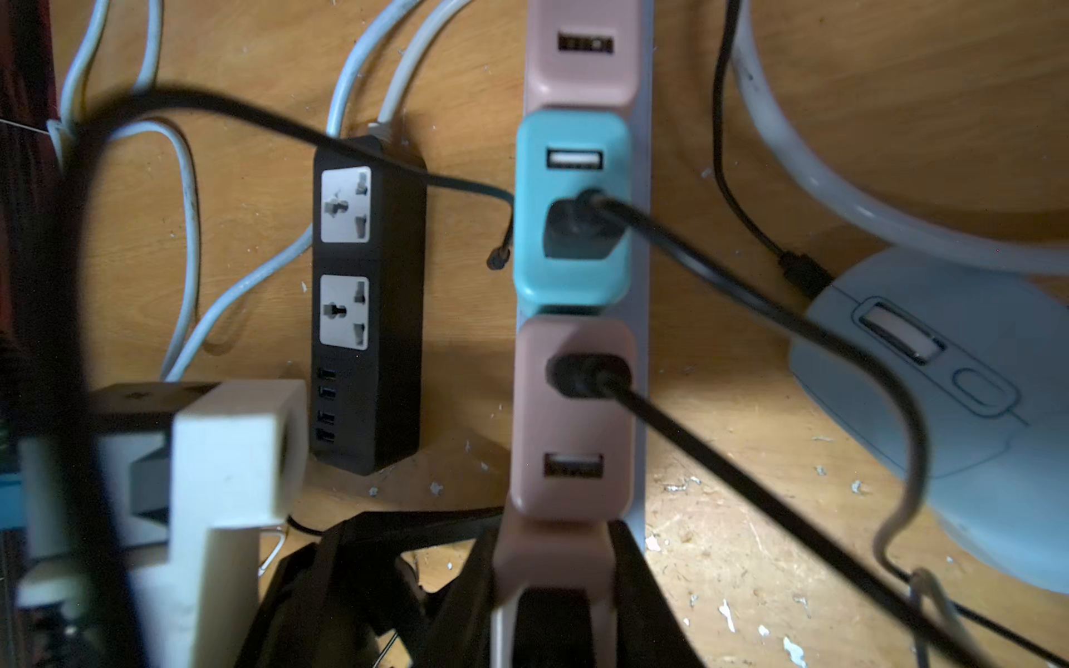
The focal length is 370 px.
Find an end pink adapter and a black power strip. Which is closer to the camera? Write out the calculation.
End pink adapter: at (552, 555), depth ~ 7.1 cm
Black power strip: at (371, 307), depth ~ 18.1 cm
Comparison: 7.1 < 18.1
Closer: end pink adapter
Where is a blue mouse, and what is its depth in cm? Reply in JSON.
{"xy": [955, 406], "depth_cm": 9.9}
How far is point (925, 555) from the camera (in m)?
0.129
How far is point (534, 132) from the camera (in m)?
0.079
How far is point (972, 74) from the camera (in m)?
0.118
